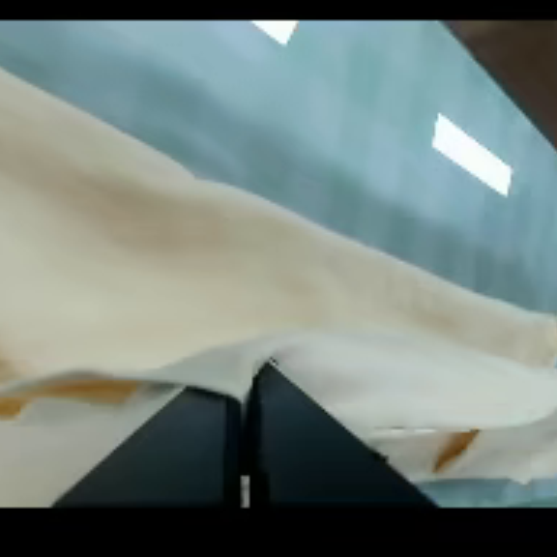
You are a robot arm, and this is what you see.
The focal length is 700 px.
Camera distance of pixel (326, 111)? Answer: 42.7 cm.
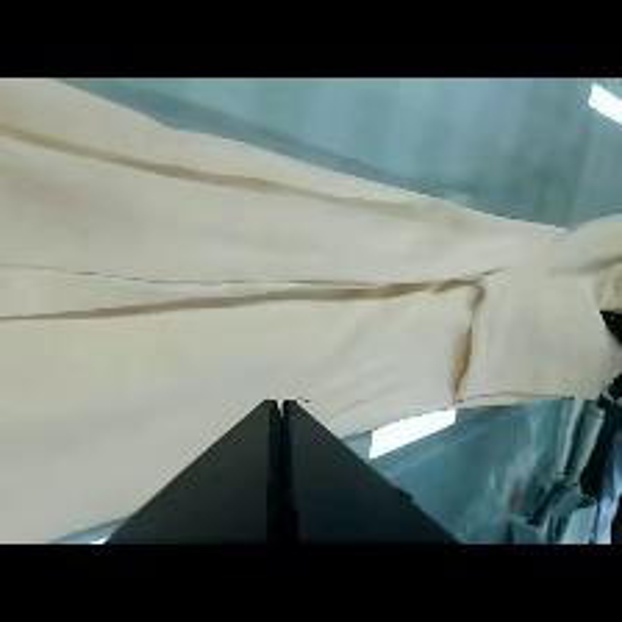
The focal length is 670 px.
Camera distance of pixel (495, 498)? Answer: 71.3 cm.
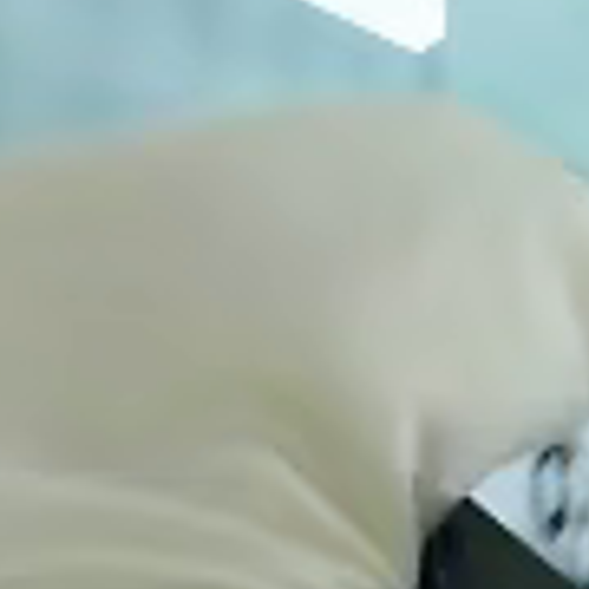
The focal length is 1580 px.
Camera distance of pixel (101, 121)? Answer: 63.3 cm.
